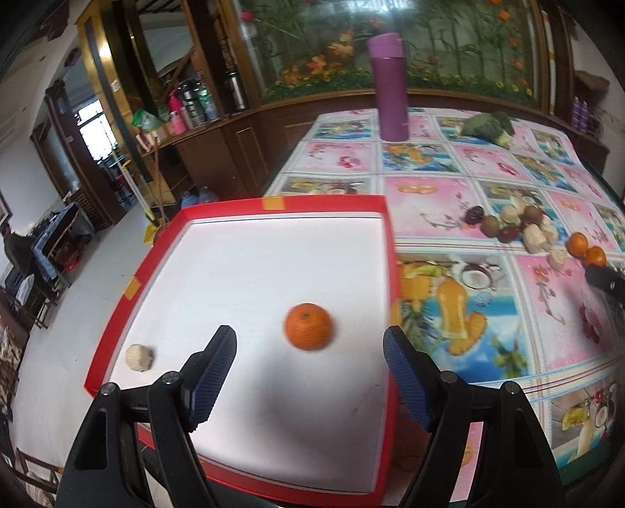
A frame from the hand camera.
### The orange near column 307, row 323 — how wide is it in reality? Give it in meters.
0.032m

### From where this photo was taken, how far away is the orange near column 307, row 323? Give it in meters.
0.149m

### Quick one: depth of the tall purple flask near column 391, row 76? Give it in meters.
0.312m

